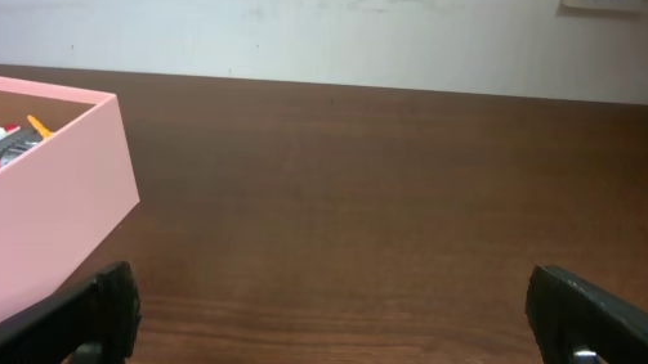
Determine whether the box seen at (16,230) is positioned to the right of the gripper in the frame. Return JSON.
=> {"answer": false}
